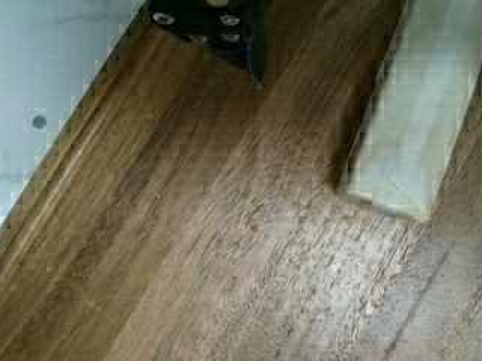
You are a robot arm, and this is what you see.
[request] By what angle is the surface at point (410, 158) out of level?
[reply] about 1 degree
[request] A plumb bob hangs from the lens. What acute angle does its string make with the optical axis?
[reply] about 6 degrees
